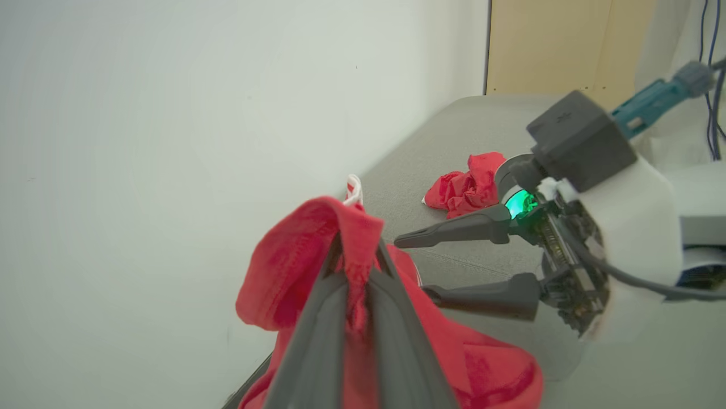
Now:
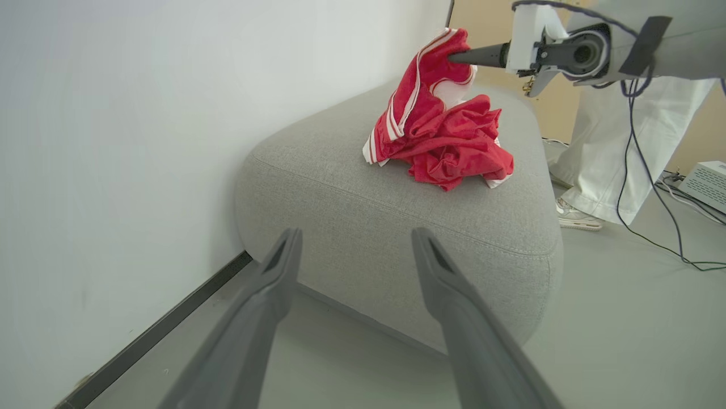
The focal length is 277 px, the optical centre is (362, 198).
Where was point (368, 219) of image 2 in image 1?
[419, 265]
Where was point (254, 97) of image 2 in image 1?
[321, 174]
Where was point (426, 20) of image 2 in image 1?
[460, 48]
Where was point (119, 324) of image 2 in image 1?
[250, 357]
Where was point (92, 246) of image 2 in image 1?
[231, 304]
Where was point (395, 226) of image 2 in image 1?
[441, 269]
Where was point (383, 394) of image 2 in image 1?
out of view
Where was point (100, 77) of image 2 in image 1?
[225, 197]
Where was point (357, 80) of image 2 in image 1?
[401, 128]
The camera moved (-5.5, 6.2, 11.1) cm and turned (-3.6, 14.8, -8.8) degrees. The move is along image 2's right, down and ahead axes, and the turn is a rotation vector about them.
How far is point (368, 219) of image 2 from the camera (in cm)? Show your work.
Match in image 1: (419, 265)
Lens distortion: small
Without the rotation = (419, 265) rotated by (3.6, -14.8, 8.8) degrees = (337, 248)
Disparity in x = 337 - 368 = -31 px
Pixels from centre = 337 - 362 = -25 px
Depth = (focal length × move right - pixels from centre × move ahead) / disparity = (277 × (-5.5) - (-25) × 11.1) / (-31) = (-1523.5 - (-277.5)) / (-31) = -1246 / (-31) = 40.2 cm
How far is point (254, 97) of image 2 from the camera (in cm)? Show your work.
Match in image 1: (321, 174)
Lens distortion: small
Without the rotation = (321, 174) rotated by (3.6, -14.8, 8.8) degrees = (249, 142)
Disparity in y = 142 - 97 = 45 px
Pixels from centre = 142 - 198 = -56 px
Depth = (focal length × move down - pixels from centre × move ahead) / disparity = (277 × 6.2 - (-56) × 11.1) / 45 = (1717.4 - (-621.6)) / 45 = 2339 / 45 = 52.0 cm
